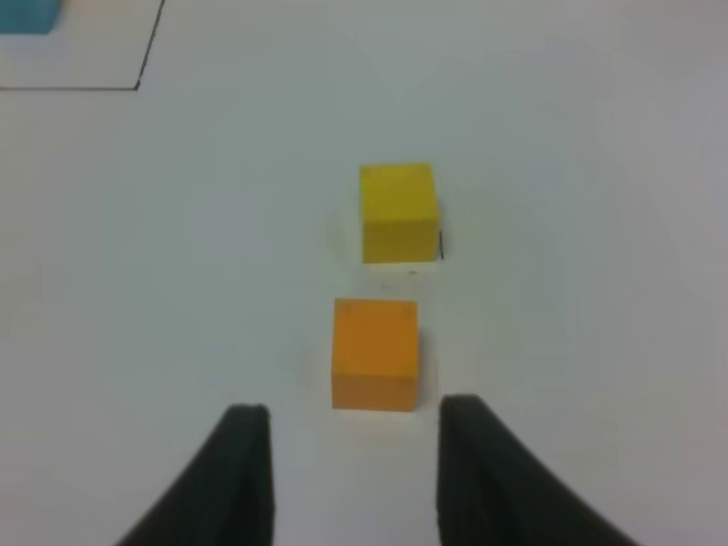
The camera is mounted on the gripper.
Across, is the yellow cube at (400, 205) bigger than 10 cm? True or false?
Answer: false
